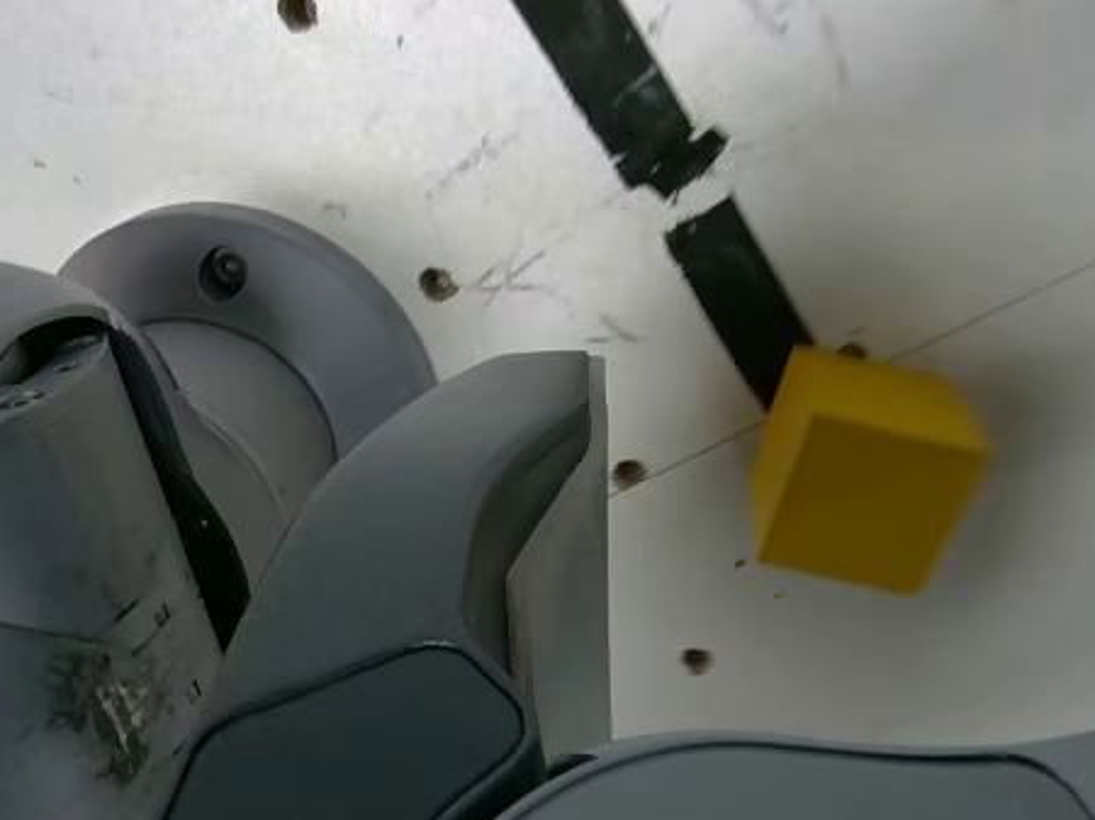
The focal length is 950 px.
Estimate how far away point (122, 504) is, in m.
0.158
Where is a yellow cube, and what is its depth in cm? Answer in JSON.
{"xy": [874, 451], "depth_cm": 20.4}
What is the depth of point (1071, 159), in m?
0.210
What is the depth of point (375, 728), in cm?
7.1
